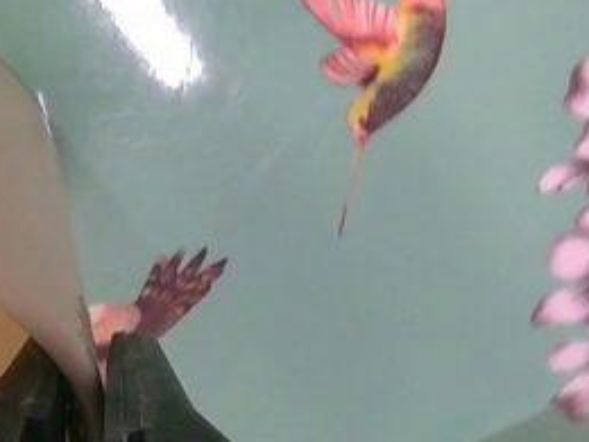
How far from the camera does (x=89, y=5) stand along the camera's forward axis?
0.191 m

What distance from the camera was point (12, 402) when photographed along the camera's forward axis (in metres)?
0.102

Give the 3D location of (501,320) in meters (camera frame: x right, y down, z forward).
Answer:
(0.059, 0.029, 0.273)

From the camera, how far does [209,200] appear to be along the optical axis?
0.733 feet

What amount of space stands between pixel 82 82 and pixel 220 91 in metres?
0.033

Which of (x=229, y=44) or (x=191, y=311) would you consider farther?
(x=191, y=311)

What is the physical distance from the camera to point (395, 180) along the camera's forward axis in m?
0.238

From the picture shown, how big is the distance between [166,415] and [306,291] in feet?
0.481

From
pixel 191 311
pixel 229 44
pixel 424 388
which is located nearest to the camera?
pixel 229 44

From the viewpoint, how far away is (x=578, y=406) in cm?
29.7

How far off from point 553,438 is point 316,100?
0.143m

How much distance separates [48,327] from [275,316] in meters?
0.137

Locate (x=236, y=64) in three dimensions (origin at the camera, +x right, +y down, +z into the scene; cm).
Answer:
(-1.4, -3.6, 20.9)

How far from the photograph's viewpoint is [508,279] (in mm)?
266

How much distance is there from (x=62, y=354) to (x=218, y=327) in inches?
5.05

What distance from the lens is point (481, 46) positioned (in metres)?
0.228

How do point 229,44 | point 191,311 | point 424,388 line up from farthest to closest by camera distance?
point 424,388 > point 191,311 > point 229,44

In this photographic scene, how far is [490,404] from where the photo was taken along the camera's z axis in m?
0.289

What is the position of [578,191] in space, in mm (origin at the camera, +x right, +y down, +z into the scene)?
(75, -8, 259)

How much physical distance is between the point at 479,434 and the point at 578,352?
3.9cm

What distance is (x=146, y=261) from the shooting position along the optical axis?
0.226 metres
